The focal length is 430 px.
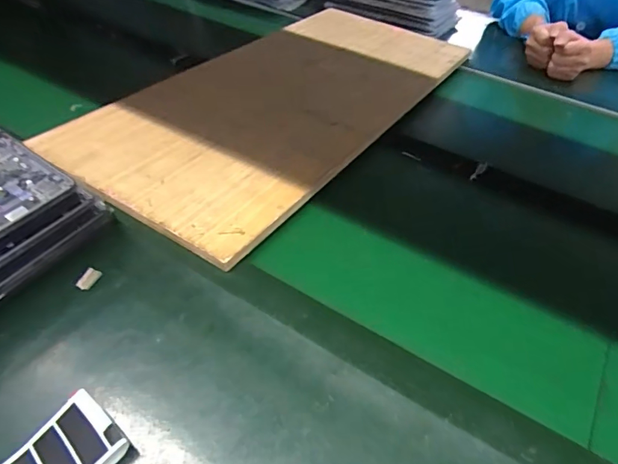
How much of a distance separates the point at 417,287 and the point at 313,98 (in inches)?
14.74

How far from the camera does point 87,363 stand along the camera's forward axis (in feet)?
1.28

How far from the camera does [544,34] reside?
798 mm

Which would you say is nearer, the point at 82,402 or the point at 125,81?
the point at 82,402

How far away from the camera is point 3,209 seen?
1.317 ft

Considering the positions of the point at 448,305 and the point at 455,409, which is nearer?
the point at 455,409

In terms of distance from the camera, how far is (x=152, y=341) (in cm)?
39.4

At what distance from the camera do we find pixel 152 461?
32.7 cm

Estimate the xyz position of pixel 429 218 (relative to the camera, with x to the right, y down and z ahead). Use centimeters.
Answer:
(17.4, -1.9, 61.0)

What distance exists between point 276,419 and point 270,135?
396 mm

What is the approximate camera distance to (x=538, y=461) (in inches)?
12.60

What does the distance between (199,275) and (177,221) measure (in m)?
0.07

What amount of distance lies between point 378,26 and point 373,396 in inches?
32.53

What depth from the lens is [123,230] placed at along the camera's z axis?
0.49 metres

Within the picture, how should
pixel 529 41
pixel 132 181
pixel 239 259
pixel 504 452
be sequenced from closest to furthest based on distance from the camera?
pixel 504 452
pixel 239 259
pixel 132 181
pixel 529 41

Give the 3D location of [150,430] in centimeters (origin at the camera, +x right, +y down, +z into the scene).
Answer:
(-12.4, 15.7, 34.3)

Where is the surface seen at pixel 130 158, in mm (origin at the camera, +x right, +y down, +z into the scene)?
(-223, -91, 561)

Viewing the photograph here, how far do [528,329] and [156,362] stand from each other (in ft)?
1.15

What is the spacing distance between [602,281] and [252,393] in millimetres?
468

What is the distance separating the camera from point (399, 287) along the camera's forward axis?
0.45m

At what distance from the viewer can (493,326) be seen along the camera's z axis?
41.2 cm

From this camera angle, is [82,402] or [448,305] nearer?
[82,402]

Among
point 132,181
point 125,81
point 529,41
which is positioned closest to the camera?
point 132,181
